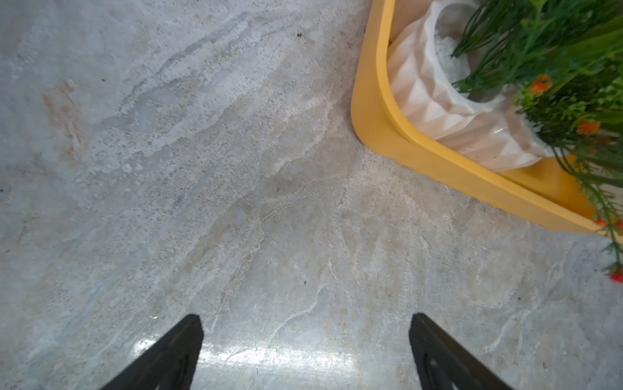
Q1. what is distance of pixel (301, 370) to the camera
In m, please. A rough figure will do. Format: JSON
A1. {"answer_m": 0.18}

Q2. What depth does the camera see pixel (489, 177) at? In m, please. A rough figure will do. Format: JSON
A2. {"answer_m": 0.17}

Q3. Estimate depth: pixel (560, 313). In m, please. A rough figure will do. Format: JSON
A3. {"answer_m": 0.29}

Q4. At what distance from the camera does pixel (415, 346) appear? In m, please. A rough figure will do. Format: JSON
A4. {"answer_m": 0.09}

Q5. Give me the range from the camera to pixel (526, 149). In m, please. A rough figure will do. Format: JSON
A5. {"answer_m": 0.18}

